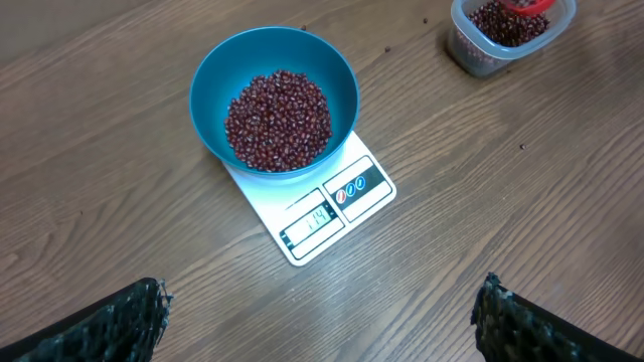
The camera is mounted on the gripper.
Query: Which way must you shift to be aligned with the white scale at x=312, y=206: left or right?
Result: left
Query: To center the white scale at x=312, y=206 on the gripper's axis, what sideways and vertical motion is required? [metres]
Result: 0.012 metres left; 0.118 metres down
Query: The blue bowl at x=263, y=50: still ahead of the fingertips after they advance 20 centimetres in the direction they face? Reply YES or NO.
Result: YES
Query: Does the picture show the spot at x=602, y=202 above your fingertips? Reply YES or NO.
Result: YES
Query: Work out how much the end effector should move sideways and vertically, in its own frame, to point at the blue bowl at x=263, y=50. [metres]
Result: 0.067 metres left; 0.044 metres up
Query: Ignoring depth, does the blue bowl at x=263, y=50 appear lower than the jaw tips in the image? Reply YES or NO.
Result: NO
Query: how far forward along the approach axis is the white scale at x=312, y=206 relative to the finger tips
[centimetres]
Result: 25.4 centimetres
